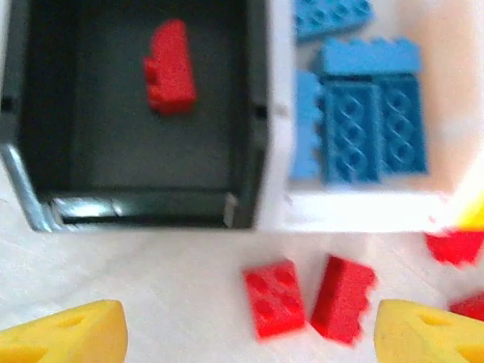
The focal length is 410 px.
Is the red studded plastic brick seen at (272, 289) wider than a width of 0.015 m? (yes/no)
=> yes
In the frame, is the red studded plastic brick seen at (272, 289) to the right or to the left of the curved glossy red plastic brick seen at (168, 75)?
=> right
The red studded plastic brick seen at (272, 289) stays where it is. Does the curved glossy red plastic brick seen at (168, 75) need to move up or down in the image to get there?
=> down
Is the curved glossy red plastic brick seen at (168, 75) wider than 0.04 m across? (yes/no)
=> no
